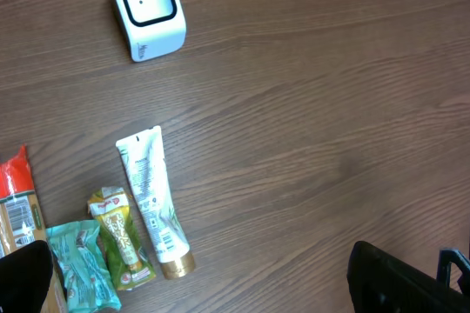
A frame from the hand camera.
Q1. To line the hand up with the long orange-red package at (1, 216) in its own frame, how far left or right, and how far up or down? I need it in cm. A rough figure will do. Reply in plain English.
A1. In the gripper frame, pointing the fingers straight at the long orange-red package at (1, 216) calls for a shift of 24 cm to the left and 15 cm down.

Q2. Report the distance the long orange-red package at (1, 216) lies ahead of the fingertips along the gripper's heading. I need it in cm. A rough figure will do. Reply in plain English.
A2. Measured along the approach axis, the fingertips are short of the long orange-red package at (1, 216) by 21 cm.

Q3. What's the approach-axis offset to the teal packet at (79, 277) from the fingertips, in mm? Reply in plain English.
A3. The along-axis distance from the fingertips to the teal packet at (79, 277) works out to 190 mm.

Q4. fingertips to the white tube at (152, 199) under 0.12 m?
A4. No.

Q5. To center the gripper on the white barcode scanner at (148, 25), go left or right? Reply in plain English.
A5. For alignment with the white barcode scanner at (148, 25), the direction of travel is left.

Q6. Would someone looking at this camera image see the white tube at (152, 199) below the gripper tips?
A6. No.

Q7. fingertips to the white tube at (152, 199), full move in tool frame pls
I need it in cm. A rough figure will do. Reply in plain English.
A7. Using the gripper's own axes, the move from the fingertips to the white tube at (152, 199) is 6 cm to the left, 15 cm down and 25 cm forward.

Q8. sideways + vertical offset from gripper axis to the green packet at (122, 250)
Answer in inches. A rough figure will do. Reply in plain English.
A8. The alignment correction needed for the green packet at (122, 250) in the gripper's own frame is 4 in to the left and 8 in down.

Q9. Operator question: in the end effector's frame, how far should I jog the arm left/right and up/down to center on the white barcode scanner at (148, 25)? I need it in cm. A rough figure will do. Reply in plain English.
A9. Aligning the claw with the white barcode scanner at (148, 25) in the gripper's own frame takes 7 cm to the left and 6 cm up.

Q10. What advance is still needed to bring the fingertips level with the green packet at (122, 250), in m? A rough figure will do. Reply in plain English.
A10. Along the gripper's pointing direction, the green packet at (122, 250) lies ahead of the fingertips by 0.20 m.

